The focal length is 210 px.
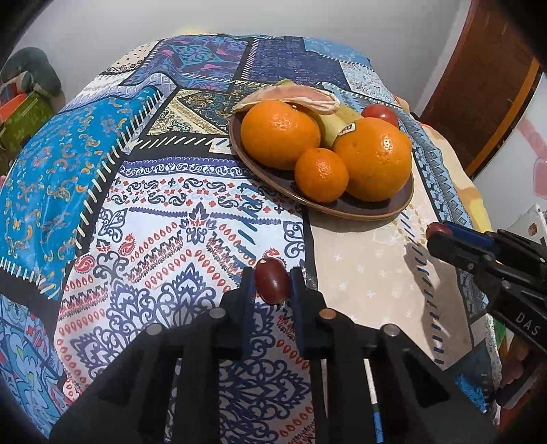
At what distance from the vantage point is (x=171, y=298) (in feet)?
0.360

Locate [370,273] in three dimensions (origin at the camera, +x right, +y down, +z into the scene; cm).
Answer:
(6.9, 3.8, 13.6)

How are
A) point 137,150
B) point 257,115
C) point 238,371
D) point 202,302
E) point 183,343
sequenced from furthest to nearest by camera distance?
point 137,150 > point 257,115 > point 202,302 > point 238,371 > point 183,343

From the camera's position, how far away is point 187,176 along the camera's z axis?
0.152 metres

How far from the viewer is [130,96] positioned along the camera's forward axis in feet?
0.657

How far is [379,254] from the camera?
14.5 cm

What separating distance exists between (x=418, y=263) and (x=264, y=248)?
13.1 cm

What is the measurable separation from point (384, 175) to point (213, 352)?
140 mm

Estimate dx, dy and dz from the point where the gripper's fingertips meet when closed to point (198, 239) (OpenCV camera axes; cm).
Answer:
(-4.9, -2.2, 0.1)

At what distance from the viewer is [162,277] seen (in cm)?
11.6

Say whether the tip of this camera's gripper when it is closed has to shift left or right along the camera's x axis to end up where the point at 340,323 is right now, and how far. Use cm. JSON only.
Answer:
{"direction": "right", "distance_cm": 2.5}

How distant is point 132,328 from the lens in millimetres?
91

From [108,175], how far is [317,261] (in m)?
0.181

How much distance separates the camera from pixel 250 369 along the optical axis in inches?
3.63

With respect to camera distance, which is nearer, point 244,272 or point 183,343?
point 183,343

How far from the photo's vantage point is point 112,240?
0.122 metres

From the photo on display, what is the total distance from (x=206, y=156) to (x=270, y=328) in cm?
13.9

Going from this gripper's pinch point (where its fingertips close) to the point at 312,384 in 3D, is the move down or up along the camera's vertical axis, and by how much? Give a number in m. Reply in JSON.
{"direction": "down", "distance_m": 0.058}

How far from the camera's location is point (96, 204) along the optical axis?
12.3 centimetres

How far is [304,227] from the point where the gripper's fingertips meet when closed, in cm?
4.1

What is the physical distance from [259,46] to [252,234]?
0.472 meters

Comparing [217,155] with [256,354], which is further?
[217,155]

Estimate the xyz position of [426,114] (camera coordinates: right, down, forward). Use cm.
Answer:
(151.7, -105.4, 148.2)

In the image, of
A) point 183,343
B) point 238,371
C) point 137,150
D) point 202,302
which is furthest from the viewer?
point 137,150

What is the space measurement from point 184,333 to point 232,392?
52mm

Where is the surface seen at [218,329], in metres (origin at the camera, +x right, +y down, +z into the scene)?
(-0.021, 0.041, 0.070)

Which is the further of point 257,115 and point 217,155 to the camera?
point 217,155
